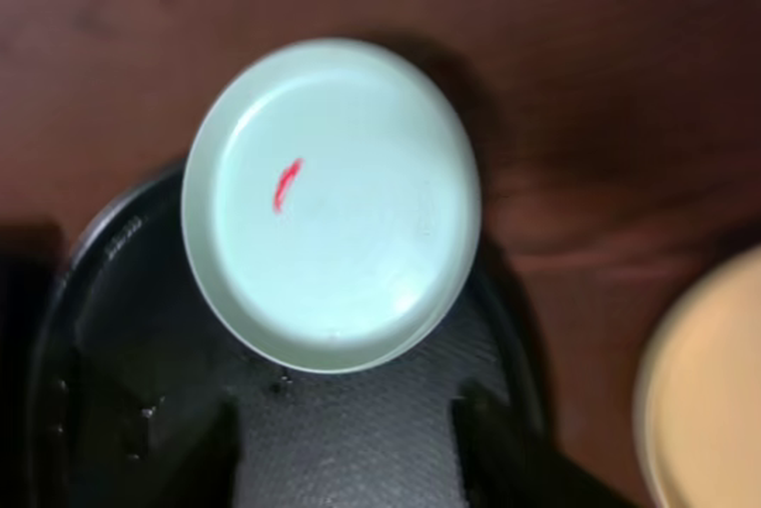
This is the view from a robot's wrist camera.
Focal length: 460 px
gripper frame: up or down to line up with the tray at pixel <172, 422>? down
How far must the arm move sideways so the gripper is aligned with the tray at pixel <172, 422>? left 11 centimeters
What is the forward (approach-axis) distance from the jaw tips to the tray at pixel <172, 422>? 16 centimeters
